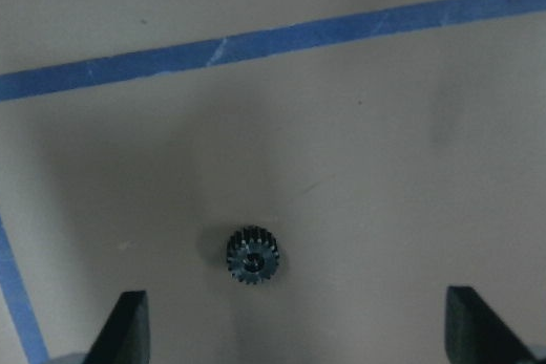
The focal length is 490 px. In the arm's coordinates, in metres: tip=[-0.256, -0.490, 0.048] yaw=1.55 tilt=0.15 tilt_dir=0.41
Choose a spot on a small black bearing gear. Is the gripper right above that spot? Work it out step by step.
Small black bearing gear: at (251, 245)
Where the gripper would land: (279, 234)
Gap right in the image ~ -0.012 m
Gap up in the image ~ 0.000 m
Image right, in the arm's axes = (cos(yaw), sin(yaw)) = (cos(1.55), sin(1.55)) = (0.021, 1.000)
Image up, in the arm's axes = (-sin(yaw), cos(yaw)) = (-1.000, 0.021)
Move = gap right * image right + gap up * image up = -0.012 * (0.021, 1.000) + 0.000 * (-1.000, 0.021) = (0.000, -0.012) m
Target = tip + move = (-0.256, -0.490) + (0.000, -0.012) = (-0.256, -0.502) m
Distance to move = sqrt(0.000**2 + (-0.012)**2) = 0.012 m
Lined up (within 0.02 m)? 0.012 < 0.02, so yes
